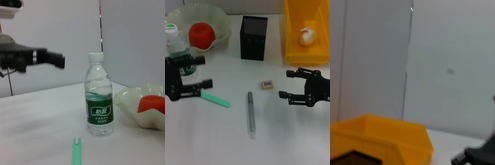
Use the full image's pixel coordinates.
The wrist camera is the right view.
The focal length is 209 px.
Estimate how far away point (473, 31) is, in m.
0.870
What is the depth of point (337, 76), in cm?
55.0
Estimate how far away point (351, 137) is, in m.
0.473
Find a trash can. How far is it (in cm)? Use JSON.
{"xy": [383, 141], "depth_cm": 44.1}
